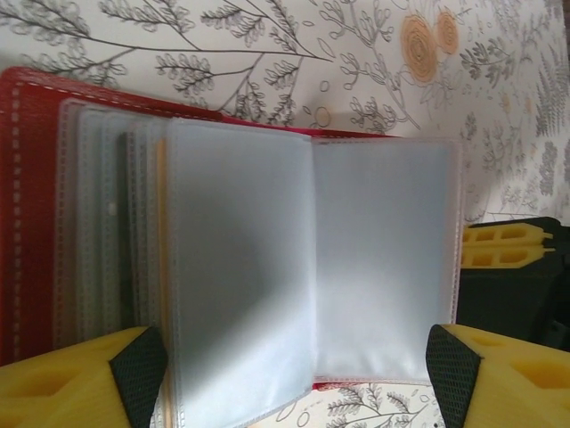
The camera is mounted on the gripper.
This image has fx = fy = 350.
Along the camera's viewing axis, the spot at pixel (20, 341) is 8.4 cm out.
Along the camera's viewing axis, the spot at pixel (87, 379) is 6.4 cm out.
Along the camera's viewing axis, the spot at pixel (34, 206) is 8.5 cm out.
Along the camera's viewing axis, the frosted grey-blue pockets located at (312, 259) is 12.6 cm out.
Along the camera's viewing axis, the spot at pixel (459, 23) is 23.6 cm out.
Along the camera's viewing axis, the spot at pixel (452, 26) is 23.0 cm out.
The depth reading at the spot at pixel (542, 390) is 5.9 cm.
